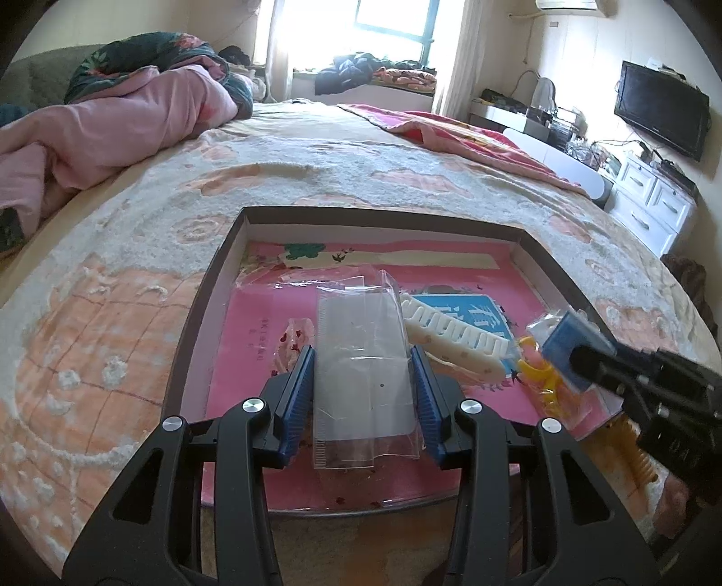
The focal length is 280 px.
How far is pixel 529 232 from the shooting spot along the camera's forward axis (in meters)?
0.372

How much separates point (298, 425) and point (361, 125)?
93.0 centimetres

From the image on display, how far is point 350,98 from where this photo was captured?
2161mm

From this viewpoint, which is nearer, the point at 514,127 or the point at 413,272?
the point at 413,272

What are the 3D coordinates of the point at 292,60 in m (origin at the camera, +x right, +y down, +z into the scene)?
(-0.586, -1.968, 1.766)

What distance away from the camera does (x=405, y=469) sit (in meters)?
0.109

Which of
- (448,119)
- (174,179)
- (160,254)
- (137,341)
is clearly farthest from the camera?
(448,119)

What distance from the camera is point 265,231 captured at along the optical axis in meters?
0.239

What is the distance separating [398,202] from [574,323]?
282 mm

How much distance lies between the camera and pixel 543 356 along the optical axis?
13.7 centimetres

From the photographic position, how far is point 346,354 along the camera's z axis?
0.377 ft

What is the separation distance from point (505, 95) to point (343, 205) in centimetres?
312.1

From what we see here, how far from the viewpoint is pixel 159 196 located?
0.305 meters

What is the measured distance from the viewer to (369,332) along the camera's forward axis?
0.120 m

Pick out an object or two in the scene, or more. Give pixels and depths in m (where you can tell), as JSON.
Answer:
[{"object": "patterned fleece blanket", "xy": [113, 315]}, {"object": "white comb-like clip", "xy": [451, 333], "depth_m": 0.142}, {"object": "clear zip bag", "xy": [361, 352]}, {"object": "tray", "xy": [384, 217], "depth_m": 0.254}, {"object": "pink duvet", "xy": [113, 126]}]

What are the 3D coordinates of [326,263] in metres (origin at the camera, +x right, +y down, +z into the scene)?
(-0.028, -0.020, 0.234)

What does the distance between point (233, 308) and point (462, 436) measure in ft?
0.547

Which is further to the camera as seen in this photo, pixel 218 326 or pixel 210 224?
pixel 210 224
